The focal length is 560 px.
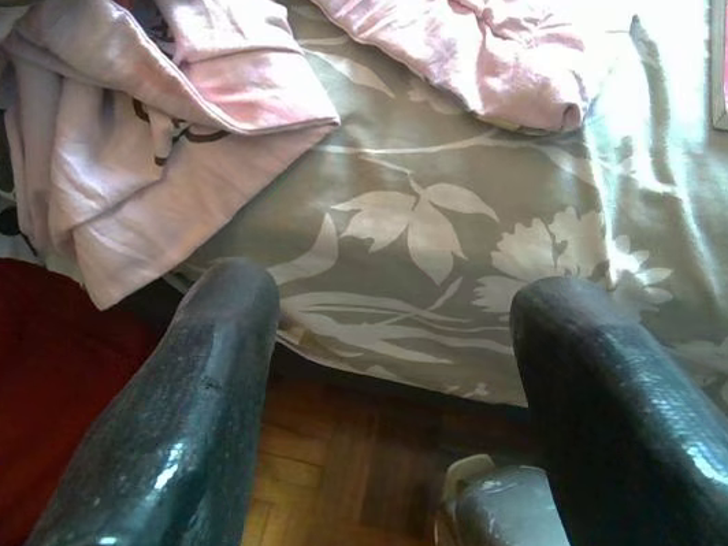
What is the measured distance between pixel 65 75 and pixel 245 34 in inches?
3.72

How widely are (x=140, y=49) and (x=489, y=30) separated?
18.2cm

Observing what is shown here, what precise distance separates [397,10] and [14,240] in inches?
10.96

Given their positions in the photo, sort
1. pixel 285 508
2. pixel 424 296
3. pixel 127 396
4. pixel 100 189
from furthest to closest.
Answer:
pixel 285 508
pixel 424 296
pixel 100 189
pixel 127 396

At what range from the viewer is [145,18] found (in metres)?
0.289

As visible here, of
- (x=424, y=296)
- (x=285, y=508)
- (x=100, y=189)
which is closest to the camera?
(x=100, y=189)

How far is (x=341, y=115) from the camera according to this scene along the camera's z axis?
307mm

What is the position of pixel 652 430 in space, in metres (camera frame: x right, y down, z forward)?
(0.032, 0.017, 0.061)

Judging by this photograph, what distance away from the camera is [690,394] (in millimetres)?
64

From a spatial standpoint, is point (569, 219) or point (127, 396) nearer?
point (127, 396)

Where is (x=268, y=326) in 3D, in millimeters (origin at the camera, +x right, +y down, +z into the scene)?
(-15, 9, 90)

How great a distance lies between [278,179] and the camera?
30.9 centimetres

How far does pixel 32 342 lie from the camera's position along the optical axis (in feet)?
1.641

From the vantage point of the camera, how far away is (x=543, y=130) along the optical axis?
28.5 centimetres

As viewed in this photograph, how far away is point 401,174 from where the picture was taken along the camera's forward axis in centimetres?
30.6

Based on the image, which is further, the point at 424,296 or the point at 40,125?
the point at 424,296

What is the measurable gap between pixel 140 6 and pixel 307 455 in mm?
521

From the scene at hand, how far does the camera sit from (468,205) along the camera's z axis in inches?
11.94

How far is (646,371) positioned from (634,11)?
317mm

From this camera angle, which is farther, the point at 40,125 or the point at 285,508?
the point at 285,508

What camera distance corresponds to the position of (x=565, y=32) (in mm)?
290

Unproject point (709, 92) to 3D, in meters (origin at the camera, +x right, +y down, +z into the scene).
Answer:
(0.192, -0.100, 0.308)

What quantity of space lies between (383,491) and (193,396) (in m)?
0.629
